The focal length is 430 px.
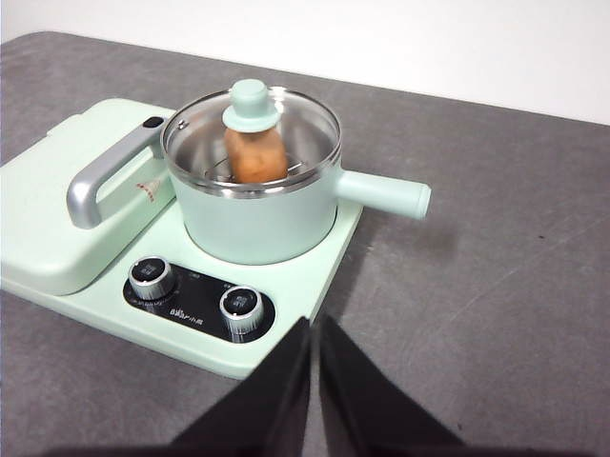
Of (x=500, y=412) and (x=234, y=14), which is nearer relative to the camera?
(x=500, y=412)

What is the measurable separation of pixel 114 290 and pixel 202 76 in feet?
1.708

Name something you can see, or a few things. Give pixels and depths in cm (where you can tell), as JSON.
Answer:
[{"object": "clear glass lid", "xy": [251, 134]}, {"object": "orange-brown potato", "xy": [256, 156], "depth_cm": 37.5}, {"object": "mint-green small steamer", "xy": [256, 219], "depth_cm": 34.8}]

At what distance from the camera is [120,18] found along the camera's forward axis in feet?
2.759

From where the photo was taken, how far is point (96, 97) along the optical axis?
71.4 centimetres

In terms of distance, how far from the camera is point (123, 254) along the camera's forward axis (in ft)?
1.289

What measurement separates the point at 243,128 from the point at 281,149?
51 mm

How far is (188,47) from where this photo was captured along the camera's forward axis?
2.742 ft

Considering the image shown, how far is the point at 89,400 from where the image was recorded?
0.355 m

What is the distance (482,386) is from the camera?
14.37 inches

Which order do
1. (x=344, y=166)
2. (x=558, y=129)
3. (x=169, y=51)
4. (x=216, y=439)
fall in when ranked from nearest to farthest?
(x=216, y=439) < (x=344, y=166) < (x=558, y=129) < (x=169, y=51)

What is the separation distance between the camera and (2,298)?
426 mm

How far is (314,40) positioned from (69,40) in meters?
0.521

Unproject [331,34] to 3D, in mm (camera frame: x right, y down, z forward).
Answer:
(31, -325, 727)

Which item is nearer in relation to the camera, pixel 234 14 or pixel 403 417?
pixel 403 417

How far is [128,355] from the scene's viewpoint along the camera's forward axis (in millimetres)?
384

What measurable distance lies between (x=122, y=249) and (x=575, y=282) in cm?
44.7

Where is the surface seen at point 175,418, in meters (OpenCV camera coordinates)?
(-0.109, 0.153, 0.345)
